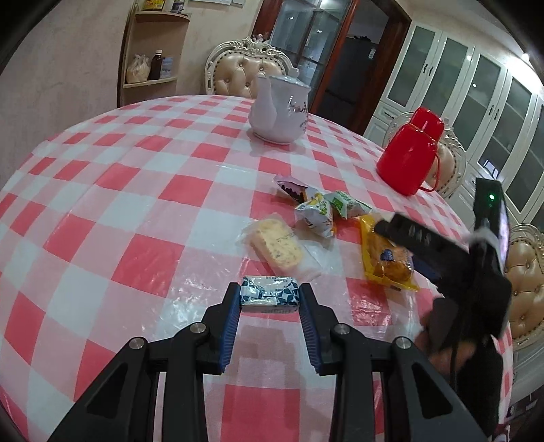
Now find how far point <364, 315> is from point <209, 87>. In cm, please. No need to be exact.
123

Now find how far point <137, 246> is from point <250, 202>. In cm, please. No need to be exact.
14

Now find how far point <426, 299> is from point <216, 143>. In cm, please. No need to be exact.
41

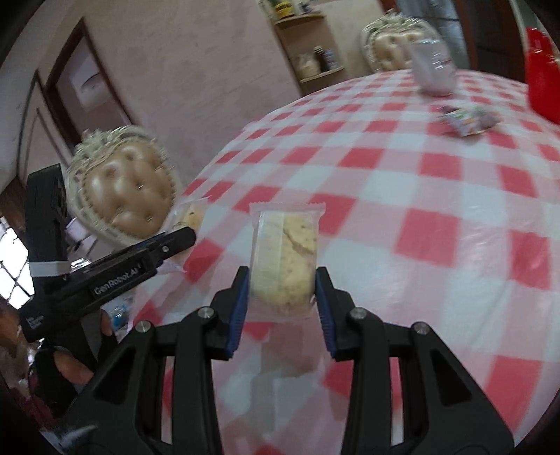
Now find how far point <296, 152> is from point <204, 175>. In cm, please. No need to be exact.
23

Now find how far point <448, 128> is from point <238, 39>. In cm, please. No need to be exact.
99

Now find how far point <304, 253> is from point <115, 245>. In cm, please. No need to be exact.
72

